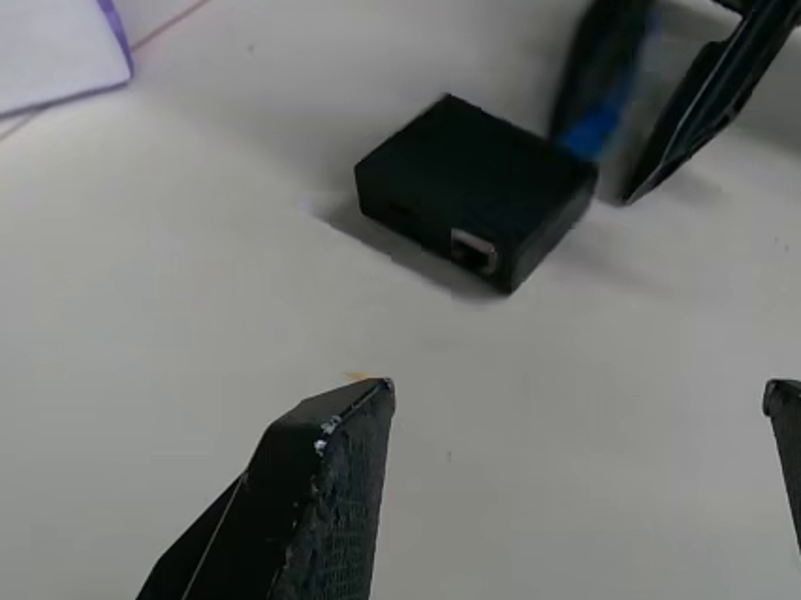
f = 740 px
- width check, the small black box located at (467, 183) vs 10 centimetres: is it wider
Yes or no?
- no
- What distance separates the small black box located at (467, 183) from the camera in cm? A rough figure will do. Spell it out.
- twenty centimetres
